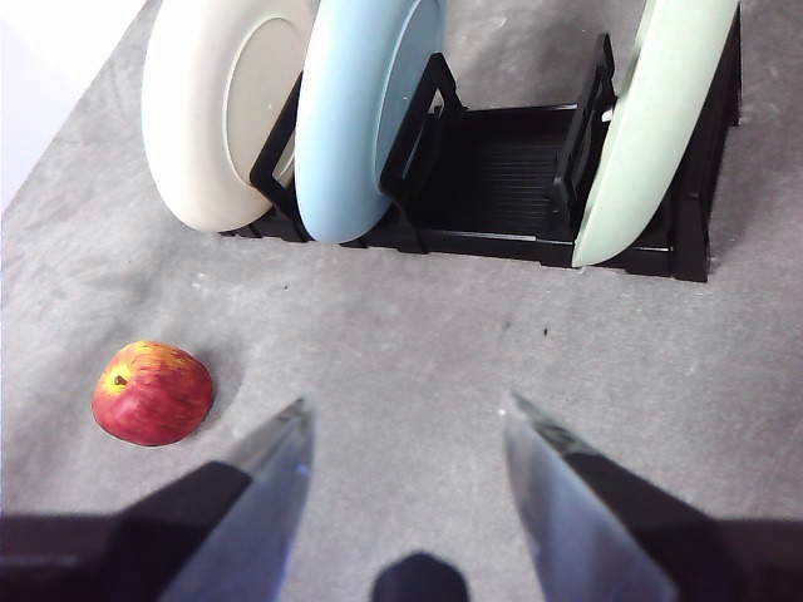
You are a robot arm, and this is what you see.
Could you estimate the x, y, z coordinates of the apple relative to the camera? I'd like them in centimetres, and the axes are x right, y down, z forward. (-17.3, 6.6, 37.9)
